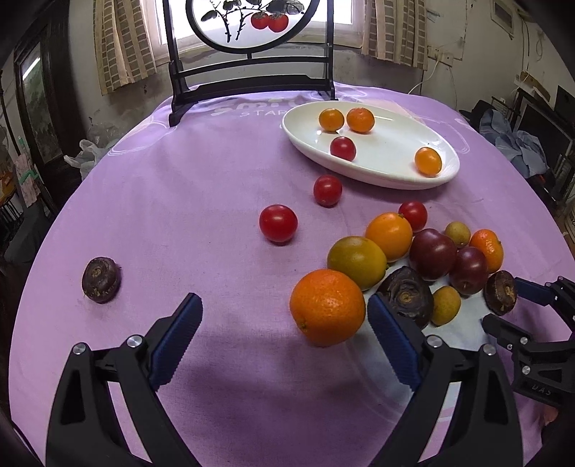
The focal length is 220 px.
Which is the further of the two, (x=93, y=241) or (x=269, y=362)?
(x=93, y=241)

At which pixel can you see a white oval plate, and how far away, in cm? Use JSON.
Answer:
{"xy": [377, 180], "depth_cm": 19.2}

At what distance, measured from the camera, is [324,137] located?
0.955ft

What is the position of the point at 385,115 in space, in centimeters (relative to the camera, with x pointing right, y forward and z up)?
(18.3, 32.6, 21.9)

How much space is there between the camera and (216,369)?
11.9 centimetres

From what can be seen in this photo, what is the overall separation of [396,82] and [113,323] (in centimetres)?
134.2

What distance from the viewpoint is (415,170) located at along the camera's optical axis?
0.782 feet

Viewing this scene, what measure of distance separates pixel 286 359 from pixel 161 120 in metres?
0.515

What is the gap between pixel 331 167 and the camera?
0.215 m

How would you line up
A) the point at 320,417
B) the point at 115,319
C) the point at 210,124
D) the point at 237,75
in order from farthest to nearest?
1. the point at 237,75
2. the point at 210,124
3. the point at 115,319
4. the point at 320,417

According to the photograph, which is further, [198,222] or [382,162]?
[382,162]

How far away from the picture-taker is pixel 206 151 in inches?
11.00

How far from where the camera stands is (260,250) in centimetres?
17.7

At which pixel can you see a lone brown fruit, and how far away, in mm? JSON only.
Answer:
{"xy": [101, 280], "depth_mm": 139}

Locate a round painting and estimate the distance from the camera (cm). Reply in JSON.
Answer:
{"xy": [252, 83], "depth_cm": 40.1}

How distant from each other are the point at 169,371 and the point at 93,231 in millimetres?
229

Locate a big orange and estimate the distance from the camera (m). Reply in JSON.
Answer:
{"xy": [327, 307], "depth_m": 0.106}

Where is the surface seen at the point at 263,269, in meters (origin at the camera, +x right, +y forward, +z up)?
(-0.016, 0.166, -0.025)

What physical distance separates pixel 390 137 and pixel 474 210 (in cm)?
17.5

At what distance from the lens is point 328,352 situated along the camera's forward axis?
0.409ft

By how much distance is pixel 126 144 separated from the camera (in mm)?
319
